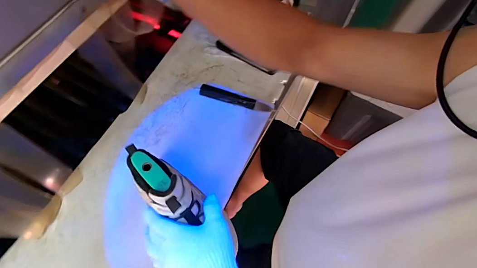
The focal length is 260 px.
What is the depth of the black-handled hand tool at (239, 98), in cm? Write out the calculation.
Edge pixels: (199, 88), (272, 109)
Real span across the line of sight ≈ 17.2 cm
Apparent span = √((272 − 199)² + (109 − 88)²) = 76 px
Distance = focal length × real span / apparent span = 260 × 17.2 / 76 = 58.8 cm
